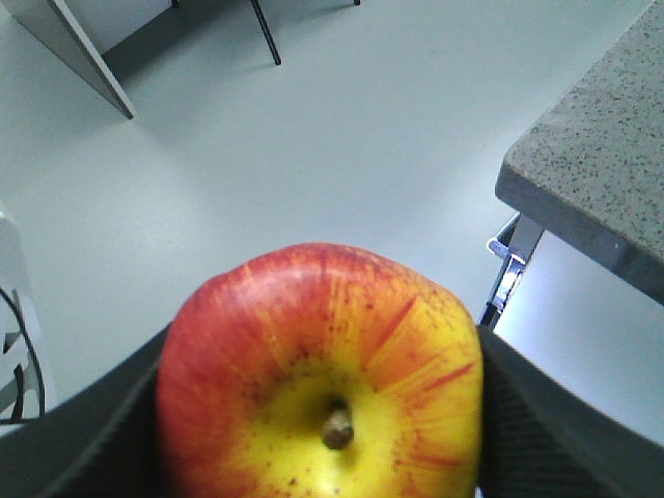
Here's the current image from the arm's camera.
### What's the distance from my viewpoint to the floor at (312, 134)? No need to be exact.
1.49 m

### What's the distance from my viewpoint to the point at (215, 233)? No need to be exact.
1.37 m

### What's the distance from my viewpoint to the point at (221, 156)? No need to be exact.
1.49 m

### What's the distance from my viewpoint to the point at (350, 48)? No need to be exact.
1.64 m

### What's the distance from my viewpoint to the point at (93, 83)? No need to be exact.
1.61 m

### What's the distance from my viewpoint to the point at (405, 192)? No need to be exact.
1.36 m

